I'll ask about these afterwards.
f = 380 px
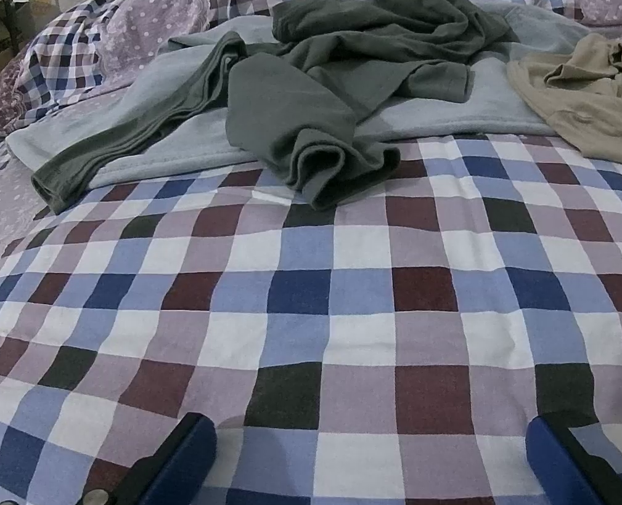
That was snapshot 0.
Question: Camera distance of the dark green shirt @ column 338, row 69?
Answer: Roughly 30.0 cm

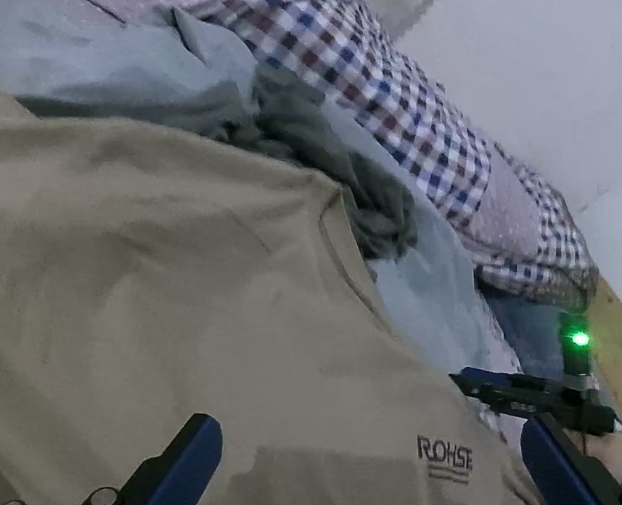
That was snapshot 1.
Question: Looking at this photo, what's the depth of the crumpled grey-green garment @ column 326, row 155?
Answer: Roughly 38.8 cm

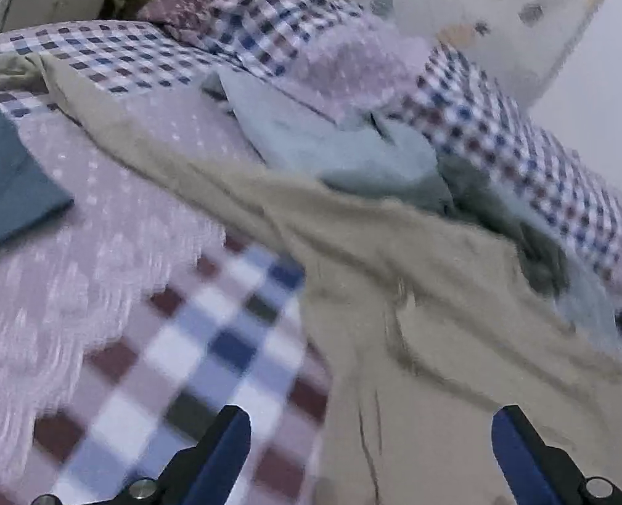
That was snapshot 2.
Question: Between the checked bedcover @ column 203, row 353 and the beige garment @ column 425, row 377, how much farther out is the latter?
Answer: Roughly 7.7 cm

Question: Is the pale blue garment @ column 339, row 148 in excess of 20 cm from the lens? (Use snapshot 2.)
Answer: Yes

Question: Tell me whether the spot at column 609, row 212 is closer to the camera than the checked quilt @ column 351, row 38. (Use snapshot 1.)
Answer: No

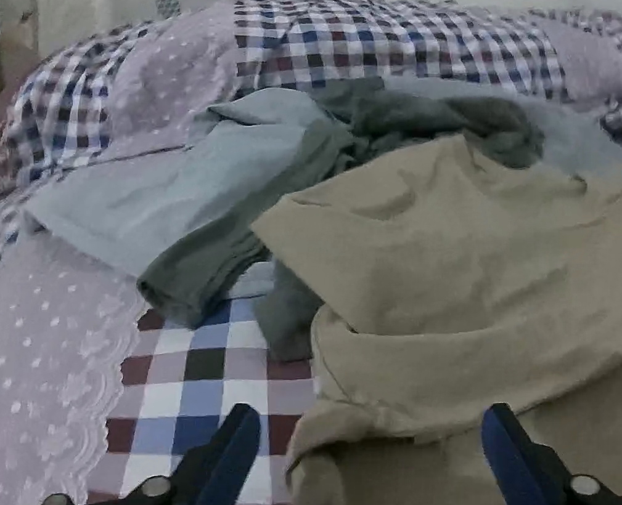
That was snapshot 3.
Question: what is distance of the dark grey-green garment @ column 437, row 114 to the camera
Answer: Roughly 40.7 cm

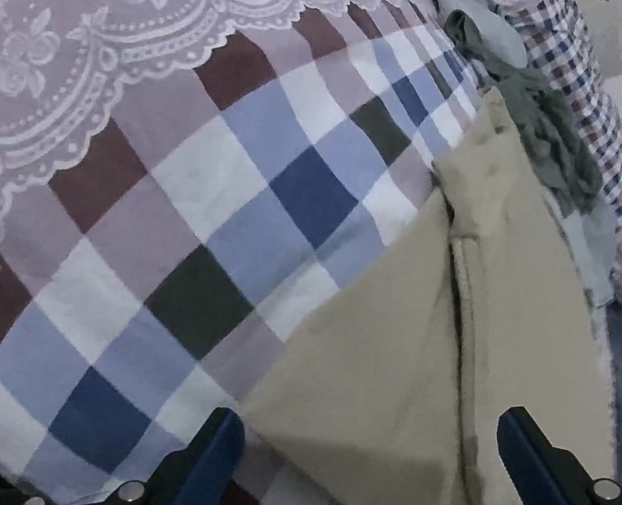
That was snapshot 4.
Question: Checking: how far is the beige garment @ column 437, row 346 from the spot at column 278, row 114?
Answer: Roughly 10.1 cm

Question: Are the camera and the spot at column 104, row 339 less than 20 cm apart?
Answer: Yes

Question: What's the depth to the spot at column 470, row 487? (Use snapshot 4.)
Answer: Roughly 13.6 cm

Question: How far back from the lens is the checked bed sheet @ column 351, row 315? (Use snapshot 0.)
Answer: Roughly 13.7 cm

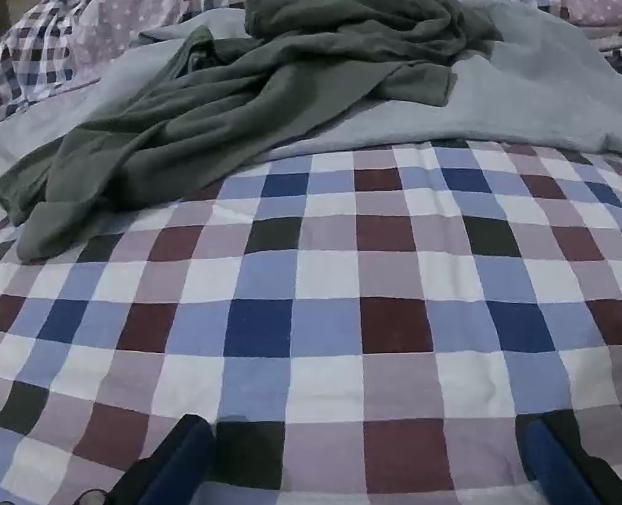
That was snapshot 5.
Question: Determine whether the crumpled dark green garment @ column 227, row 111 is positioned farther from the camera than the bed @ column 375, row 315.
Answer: Yes

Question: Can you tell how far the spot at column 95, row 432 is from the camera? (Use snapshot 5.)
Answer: Roughly 10.2 cm

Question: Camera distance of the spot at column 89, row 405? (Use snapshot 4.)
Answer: Roughly 8.5 cm

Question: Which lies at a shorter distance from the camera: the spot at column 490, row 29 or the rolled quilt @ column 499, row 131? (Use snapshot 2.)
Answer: The rolled quilt @ column 499, row 131

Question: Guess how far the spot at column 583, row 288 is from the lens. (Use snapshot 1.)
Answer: Roughly 93.8 cm

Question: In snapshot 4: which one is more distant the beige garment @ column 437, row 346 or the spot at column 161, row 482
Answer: The beige garment @ column 437, row 346

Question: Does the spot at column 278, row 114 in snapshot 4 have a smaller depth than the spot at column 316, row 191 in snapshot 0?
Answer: Yes

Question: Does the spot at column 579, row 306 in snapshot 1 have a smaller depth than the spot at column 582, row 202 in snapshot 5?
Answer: No

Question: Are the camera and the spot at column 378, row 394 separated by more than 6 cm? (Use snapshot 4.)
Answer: Yes

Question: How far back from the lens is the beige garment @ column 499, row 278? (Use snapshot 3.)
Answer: Roughly 23.3 cm

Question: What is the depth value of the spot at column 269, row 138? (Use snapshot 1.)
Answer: Roughly 38.7 cm

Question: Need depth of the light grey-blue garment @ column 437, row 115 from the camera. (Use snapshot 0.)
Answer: Roughly 25.3 cm

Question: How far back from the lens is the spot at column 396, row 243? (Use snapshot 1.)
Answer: Roughly 43.6 cm

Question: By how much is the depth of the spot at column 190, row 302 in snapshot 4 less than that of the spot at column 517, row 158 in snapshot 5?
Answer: 11.1 cm

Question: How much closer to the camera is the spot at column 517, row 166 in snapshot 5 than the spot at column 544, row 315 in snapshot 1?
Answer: 72.2 cm

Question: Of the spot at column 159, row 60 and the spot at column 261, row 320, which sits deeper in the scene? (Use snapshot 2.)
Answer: The spot at column 159, row 60

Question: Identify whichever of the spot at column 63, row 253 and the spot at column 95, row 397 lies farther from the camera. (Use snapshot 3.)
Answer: The spot at column 63, row 253

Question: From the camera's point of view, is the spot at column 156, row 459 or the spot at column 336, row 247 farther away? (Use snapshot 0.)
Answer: The spot at column 336, row 247

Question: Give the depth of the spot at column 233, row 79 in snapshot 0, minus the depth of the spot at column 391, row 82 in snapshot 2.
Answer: -41.1 cm

